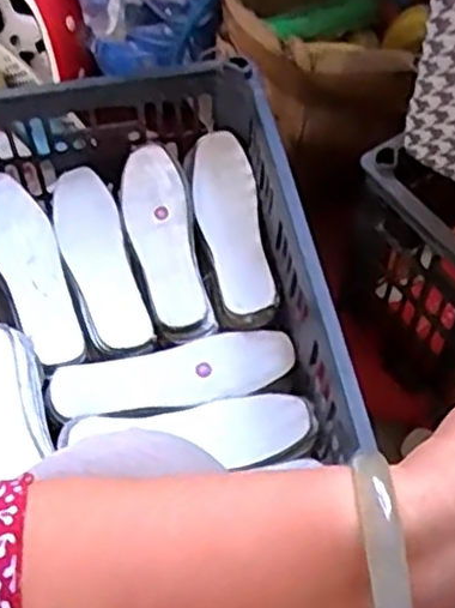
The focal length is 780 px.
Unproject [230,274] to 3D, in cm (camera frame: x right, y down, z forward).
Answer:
(0.3, -2.9, 81.2)

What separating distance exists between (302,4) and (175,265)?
378mm

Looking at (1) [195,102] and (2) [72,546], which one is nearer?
(2) [72,546]

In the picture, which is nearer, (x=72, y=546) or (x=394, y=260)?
(x=72, y=546)

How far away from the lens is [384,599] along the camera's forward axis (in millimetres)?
271

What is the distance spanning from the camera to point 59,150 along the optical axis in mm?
861

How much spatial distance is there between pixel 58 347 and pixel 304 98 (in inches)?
14.98

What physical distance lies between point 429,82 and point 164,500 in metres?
0.507

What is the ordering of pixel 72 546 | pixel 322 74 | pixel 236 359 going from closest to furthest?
pixel 72 546
pixel 236 359
pixel 322 74

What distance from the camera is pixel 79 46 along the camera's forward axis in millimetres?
1074

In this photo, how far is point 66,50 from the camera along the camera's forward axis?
1073 mm

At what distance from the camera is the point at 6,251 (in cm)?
82.1

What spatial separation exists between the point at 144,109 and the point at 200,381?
303 mm

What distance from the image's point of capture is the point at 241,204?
0.853 metres

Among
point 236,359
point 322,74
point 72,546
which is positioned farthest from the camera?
point 322,74

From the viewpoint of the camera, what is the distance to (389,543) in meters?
0.270

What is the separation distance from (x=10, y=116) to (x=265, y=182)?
0.265 meters

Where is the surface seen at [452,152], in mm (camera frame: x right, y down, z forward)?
(199, -131, 724)

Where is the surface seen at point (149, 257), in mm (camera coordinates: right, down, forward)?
(-82, -47, 827)

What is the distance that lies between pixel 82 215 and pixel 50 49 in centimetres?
35.4

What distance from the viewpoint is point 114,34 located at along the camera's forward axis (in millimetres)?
1009

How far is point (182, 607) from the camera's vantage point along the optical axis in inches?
10.83
